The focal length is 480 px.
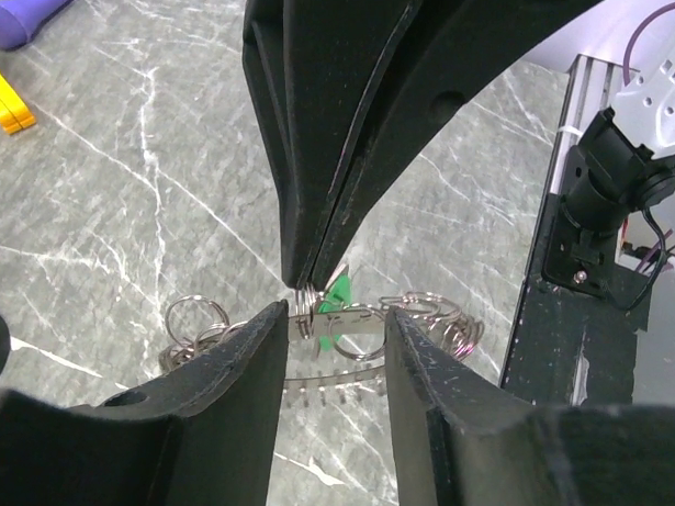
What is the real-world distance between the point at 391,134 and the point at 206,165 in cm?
46.7

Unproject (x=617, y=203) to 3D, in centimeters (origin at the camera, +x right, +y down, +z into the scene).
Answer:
(27.4, -4.8, 45.0)

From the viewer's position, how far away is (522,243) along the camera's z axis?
50.7 cm

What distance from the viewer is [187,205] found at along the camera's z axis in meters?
0.513

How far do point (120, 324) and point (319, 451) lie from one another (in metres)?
0.217

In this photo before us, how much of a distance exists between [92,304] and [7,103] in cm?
25.6

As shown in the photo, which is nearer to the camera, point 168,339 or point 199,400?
point 199,400

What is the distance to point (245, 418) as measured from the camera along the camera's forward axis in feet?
0.292

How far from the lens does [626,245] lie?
19.88 inches

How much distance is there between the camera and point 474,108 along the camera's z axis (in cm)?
60.7

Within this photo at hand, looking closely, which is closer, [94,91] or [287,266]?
[287,266]

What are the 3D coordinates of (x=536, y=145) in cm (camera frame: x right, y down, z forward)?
(24.8, -13.4, 58.0)

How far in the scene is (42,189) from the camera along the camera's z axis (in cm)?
51.6

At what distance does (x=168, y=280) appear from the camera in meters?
0.469

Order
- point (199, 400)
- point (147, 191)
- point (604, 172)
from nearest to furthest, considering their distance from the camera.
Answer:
1. point (199, 400)
2. point (604, 172)
3. point (147, 191)

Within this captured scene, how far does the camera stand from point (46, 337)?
435mm

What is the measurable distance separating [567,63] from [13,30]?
2.450 feet

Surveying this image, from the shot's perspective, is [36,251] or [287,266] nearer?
[287,266]

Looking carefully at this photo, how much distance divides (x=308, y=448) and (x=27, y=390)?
0.246 m

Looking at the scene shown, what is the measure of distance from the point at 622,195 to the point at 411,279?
8.29 inches

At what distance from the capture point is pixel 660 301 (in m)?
0.473

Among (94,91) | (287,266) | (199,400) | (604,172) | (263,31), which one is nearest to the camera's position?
(199,400)

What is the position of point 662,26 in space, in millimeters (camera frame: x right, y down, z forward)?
(427, -297, 603)
